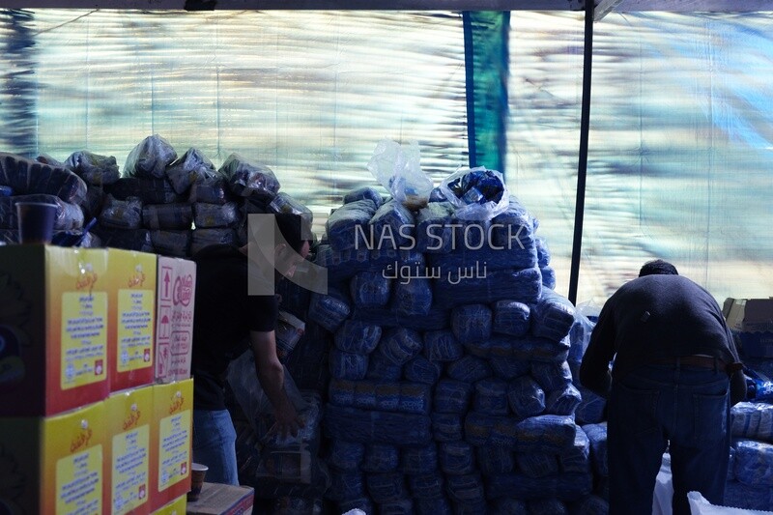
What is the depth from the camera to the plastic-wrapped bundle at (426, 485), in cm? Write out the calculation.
Edges: (408, 485), (443, 485)
Actual span parallel to the image plane ≈ 19.0 cm
Apparent span = 443 - 408 = 35 px
Focal length ≈ 810 px
Depth = focal length * actual span / apparent span = 810 * 19.0 / 35 = 439.7 cm
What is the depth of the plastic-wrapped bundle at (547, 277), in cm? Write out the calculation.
Edges: (547, 265), (550, 289)
Actual span parallel to the image plane ≈ 14.2 cm
Apparent span = sqrt((550 - 547)^2 + (289 - 265)^2) = 24 px
Depth = focal length * actual span / apparent span = 810 * 14.2 / 24 = 479.2 cm
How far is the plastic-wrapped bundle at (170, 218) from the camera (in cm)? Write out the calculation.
Edges: (142, 217), (193, 217)
Actual span parallel to the image plane ≈ 29.3 cm
Apparent span = 193 - 142 = 51 px
Depth = focal length * actual span / apparent span = 810 * 29.3 / 51 = 465.4 cm
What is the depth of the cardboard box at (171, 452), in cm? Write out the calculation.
Edges: (172, 382), (169, 503)
Actual span parallel to the image plane ≈ 27.7 cm
Apparent span = sqrt((172 - 169)^2 + (503 - 382)^2) = 121 px
Depth = focal length * actual span / apparent span = 810 * 27.7 / 121 = 185.4 cm
